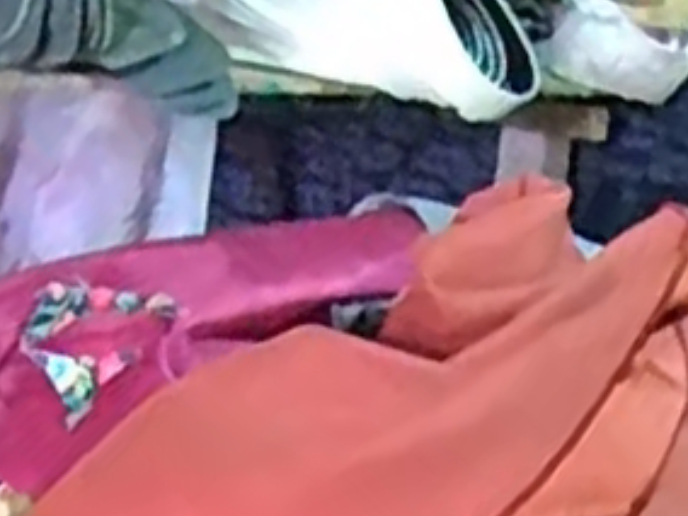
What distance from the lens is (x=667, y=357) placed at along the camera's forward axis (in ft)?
2.90

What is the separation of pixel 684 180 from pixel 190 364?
2.248 feet

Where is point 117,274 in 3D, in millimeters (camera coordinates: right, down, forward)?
(-133, 10, 908)

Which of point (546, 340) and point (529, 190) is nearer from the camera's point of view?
point (546, 340)

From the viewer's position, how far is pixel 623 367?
87.6cm

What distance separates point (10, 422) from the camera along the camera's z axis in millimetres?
877

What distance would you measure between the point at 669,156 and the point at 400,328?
0.58 m

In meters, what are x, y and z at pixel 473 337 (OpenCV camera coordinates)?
(0.075, 0.047, 0.883)

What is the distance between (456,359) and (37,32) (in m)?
0.32

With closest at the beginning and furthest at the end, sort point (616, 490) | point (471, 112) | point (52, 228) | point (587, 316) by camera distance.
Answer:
point (616, 490) → point (587, 316) → point (471, 112) → point (52, 228)

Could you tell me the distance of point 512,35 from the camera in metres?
1.11

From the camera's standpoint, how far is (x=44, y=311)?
924mm

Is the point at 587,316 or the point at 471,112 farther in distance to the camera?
the point at 471,112

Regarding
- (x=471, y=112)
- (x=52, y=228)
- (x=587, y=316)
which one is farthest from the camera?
(x=52, y=228)

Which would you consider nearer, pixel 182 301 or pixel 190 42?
pixel 182 301

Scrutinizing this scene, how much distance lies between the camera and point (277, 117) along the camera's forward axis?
156.5 cm

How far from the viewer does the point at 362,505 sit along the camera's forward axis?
2.615 ft

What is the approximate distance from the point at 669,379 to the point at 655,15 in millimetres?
442

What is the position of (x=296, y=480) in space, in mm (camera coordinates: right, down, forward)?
(-24, 116, 801)

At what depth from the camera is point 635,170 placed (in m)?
1.43

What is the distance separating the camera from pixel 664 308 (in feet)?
2.95

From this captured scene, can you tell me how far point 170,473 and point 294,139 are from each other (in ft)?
2.71

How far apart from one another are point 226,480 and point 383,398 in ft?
0.31
